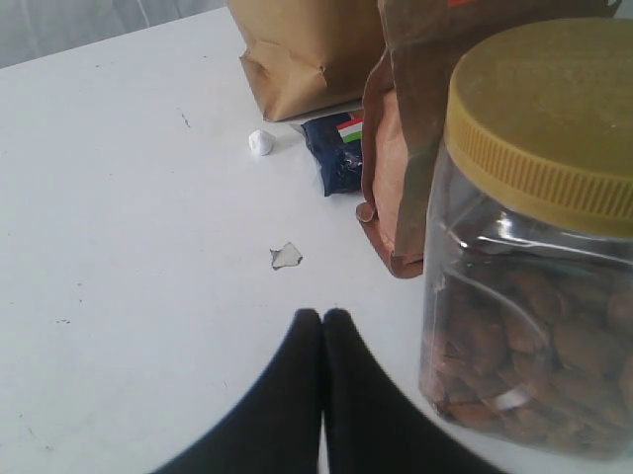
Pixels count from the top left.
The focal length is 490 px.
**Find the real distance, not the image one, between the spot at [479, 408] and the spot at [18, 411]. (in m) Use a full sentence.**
The segment joining the spot at [479, 408] and the spot at [18, 411] has a length of 0.229 metres.

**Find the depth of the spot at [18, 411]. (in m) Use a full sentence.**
Seen from the camera, the spot at [18, 411] lies at a depth of 0.255 metres.

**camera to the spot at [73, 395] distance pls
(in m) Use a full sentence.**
The spot at [73, 395] lies at roughly 0.258 metres from the camera.

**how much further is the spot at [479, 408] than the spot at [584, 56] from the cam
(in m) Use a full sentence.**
With the spot at [584, 56] set to zero depth, the spot at [479, 408] sits at 0.060 metres.

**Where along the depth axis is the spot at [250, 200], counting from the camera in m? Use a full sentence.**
From where the picture was taken, the spot at [250, 200] is about 0.359 metres away.

